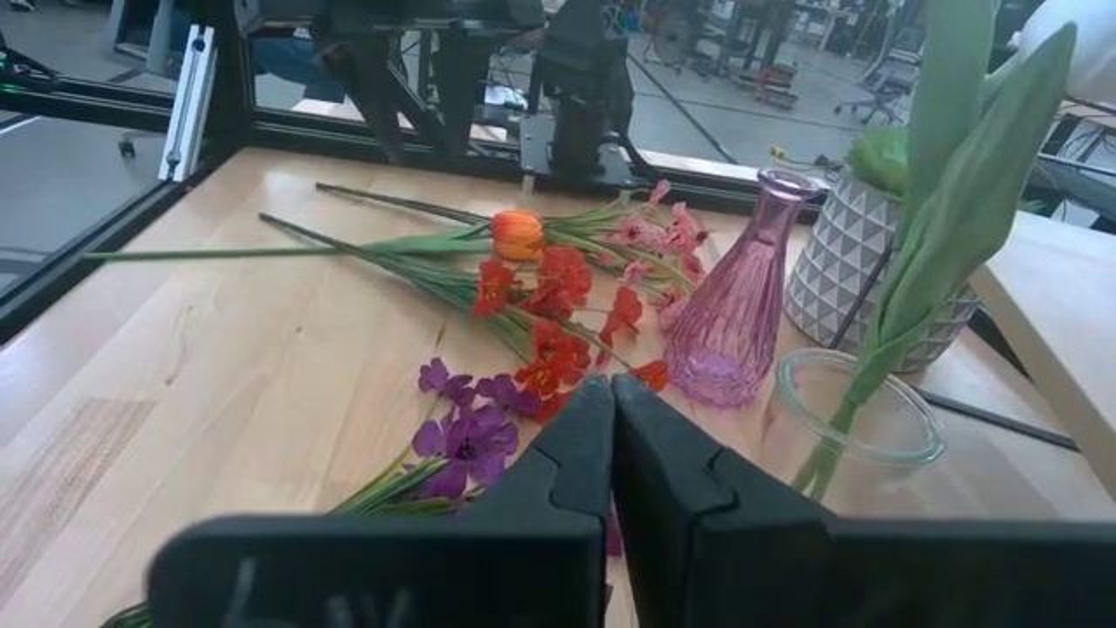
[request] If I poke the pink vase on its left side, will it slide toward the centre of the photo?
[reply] No
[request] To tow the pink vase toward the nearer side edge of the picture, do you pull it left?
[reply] No
